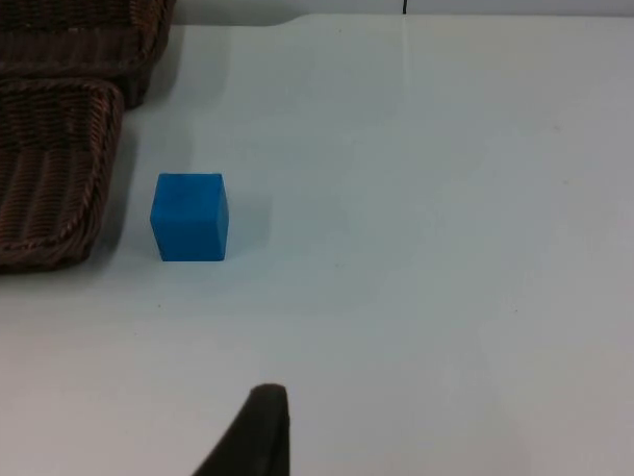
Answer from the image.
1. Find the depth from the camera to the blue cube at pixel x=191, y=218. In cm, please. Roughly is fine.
46 cm
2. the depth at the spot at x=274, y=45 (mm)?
700 mm
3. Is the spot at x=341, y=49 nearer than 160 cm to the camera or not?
yes
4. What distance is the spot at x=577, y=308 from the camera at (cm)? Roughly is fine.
47 cm
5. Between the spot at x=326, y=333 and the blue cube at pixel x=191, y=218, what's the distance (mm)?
130 mm
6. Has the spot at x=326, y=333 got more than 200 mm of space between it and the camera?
yes
